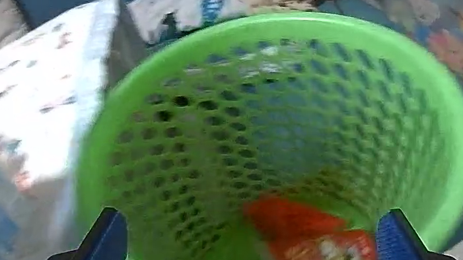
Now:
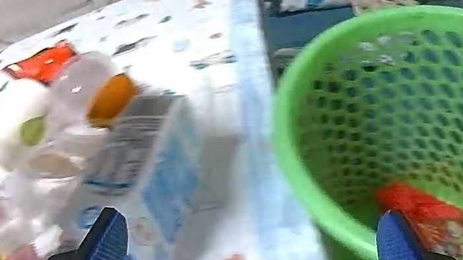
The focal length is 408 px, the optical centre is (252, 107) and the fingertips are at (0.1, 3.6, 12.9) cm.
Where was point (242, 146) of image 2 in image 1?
[68, 188]
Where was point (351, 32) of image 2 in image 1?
[176, 55]
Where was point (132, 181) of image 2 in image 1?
out of view
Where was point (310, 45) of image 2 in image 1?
[129, 77]
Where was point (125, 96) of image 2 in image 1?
out of view
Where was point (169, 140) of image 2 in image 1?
out of view
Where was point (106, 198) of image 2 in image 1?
out of view
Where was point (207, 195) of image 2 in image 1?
[30, 239]
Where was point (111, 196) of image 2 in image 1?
out of view
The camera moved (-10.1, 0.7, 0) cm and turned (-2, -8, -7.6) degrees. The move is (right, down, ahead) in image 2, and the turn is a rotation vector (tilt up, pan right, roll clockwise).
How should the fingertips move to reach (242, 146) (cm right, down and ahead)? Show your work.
Same point in image 1: (68, 188)
Lens distortion: too large to triangulate
Depth ~ 29.8 cm
Right of the camera = (x - centre x) * depth / focal length = (242 - 252) * 29.8 / 408 = -0.7 cm
Down from the camera = (y - centre y) * depth / focal length = (146 - 107) * 29.8 / 408 = 2.8 cm
From the fingertips = (right, down, depth) - fingertips = (-0.7, 2.8, 29.8) - (0.1, 3.6, 12.9) = (-0.8, -0.8, 16.9) cm
Between the fingers? no
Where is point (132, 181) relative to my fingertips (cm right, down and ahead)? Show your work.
Same point in image 1: out of view, so can't triangulate
Depth ~ 20.5 cm
Right of the camera ~ -6.3 cm
Down from the camera ~ 3.8 cm
From the fingertips = (right, down, depth) - fingertips = (-6.3, 3.8, 20.5) - (0.1, 3.6, 12.9) = (-6.4, 0.2, 7.6) cm
Between the fingers? no
